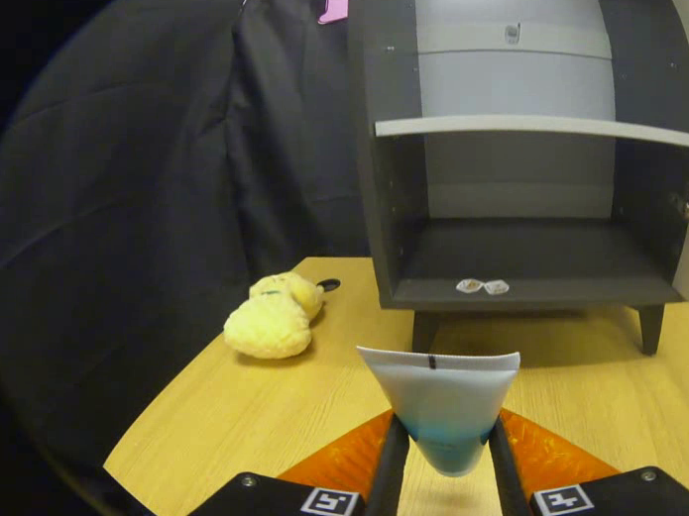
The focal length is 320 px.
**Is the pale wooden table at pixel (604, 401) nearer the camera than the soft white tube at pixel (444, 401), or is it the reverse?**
soft white tube

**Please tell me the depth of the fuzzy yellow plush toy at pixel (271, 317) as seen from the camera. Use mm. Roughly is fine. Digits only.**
429

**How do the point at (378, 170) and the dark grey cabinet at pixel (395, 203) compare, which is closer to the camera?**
point at (378, 170)

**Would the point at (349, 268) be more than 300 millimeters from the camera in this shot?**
Yep

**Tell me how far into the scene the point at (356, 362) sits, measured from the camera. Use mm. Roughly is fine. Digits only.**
412

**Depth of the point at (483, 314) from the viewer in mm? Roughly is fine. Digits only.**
442

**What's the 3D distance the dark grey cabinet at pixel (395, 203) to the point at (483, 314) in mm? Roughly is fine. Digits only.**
242

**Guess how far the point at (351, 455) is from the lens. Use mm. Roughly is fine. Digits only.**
98

